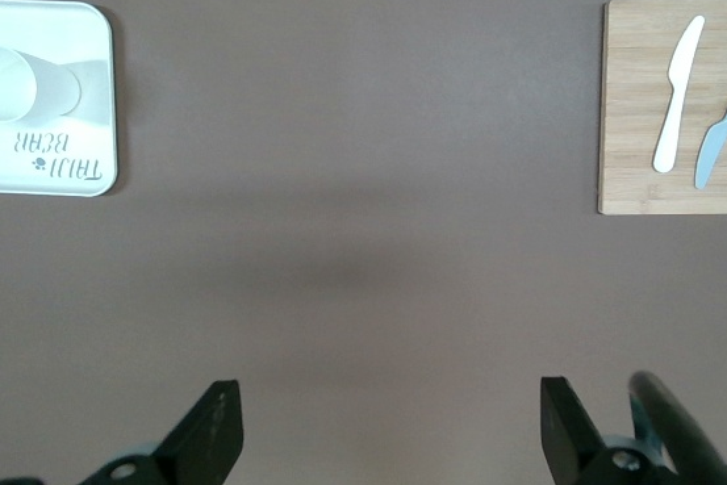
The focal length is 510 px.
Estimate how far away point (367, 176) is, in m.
0.596
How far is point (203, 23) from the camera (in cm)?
57.5
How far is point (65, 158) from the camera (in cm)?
59.6
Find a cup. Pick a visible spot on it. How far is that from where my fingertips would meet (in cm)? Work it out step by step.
Where the fingertips would meet: at (390, 385), depth ≈ 16.4 cm
Cup: at (40, 90), depth ≈ 51.3 cm
Ahead = object depth - fingertip depth = 51.3 - 16.4 = 34.9 cm
Right of the fingertips ≈ -38.0 cm
Down from the fingertips ≈ -17.2 cm
Distance = sqrt(ahead^2 + right^2 + down^2) = sqrt(34.9^2 + (-38.0)^2 + (-17.2)^2) = 54.4 cm
